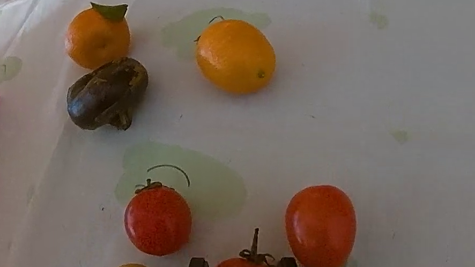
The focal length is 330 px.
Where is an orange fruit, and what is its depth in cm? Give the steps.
Pixel: (236, 55)
Opposite edges: (211, 83), (260, 30)
Apparent span = √((260 - 211)² + (83 - 30)²) = 72 px
Real span ≈ 3.3 cm
Depth = focal length × real span / apparent span = 330 × 3.3 / 72 = 15.1 cm
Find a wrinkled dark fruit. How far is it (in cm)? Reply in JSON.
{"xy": [106, 93], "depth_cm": 14.4}
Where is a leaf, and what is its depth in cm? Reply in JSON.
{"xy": [111, 12], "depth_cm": 16.5}
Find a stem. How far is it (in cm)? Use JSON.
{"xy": [255, 254], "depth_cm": 11.6}
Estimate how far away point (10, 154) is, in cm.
18.7
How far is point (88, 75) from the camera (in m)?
0.16
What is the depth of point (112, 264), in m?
0.14
